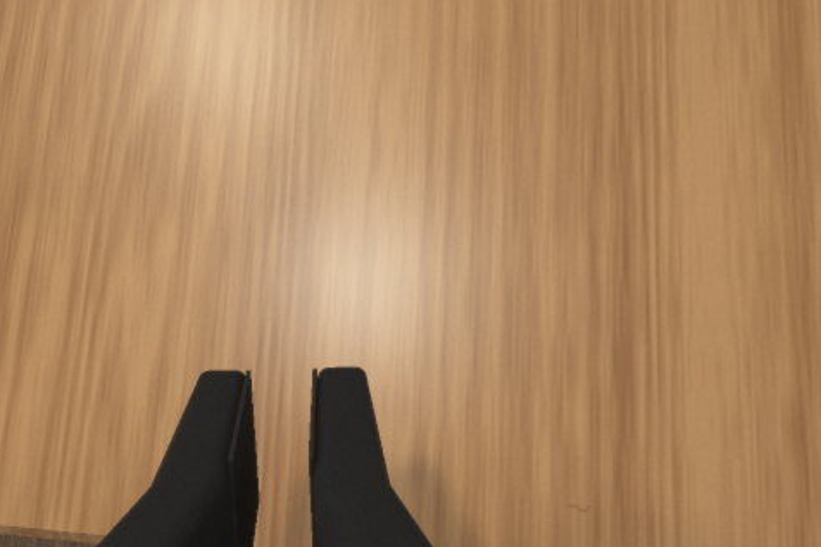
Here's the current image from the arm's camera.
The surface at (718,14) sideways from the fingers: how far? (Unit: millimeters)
Right 81 mm.
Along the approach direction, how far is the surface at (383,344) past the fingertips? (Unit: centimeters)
2.7 cm.
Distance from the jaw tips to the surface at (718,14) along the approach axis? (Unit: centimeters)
4.9 cm.
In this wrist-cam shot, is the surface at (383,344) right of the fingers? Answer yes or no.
Yes.
